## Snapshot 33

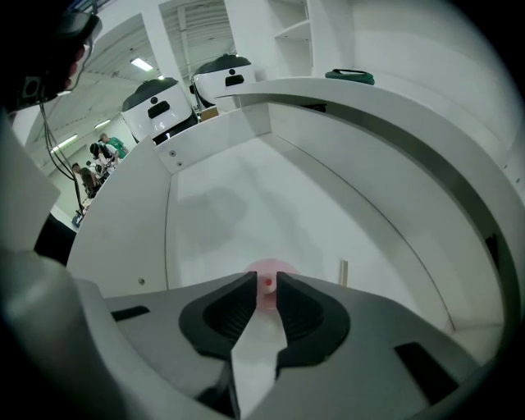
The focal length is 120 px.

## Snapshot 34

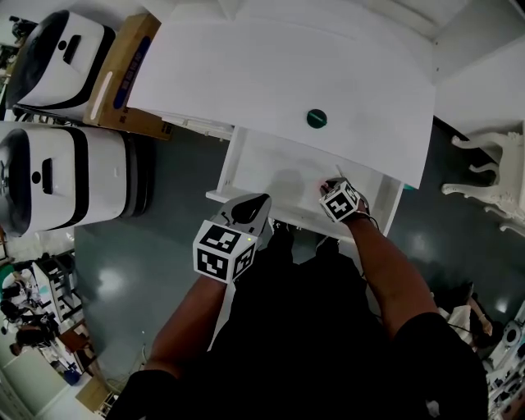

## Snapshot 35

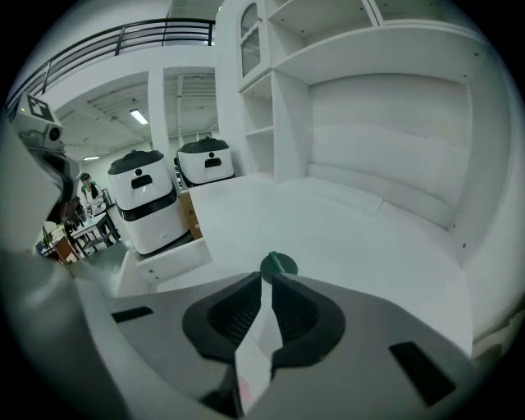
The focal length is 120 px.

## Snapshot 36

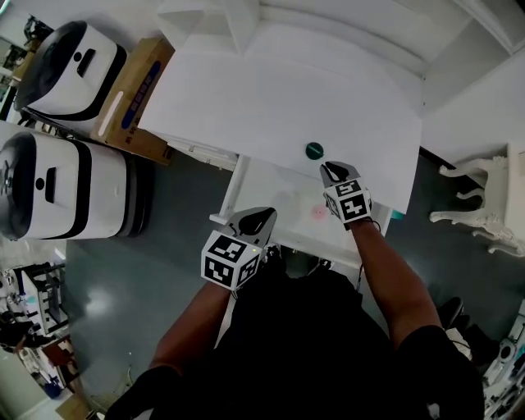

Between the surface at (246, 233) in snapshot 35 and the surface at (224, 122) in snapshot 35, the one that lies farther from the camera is the surface at (224, 122) in snapshot 35.
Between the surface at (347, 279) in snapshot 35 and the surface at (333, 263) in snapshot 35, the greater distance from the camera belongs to the surface at (333, 263) in snapshot 35.
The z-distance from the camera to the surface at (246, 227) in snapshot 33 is 0.151 m.
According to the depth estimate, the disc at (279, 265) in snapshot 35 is 0.168 m from the camera.
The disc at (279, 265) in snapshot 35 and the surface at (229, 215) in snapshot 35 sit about 0.209 m from each other.
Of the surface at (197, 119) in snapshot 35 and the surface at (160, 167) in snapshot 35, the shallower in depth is the surface at (160, 167) in snapshot 35.
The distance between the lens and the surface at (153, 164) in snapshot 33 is 0.196 m.
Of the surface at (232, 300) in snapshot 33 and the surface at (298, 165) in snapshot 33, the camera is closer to the surface at (232, 300) in snapshot 33.
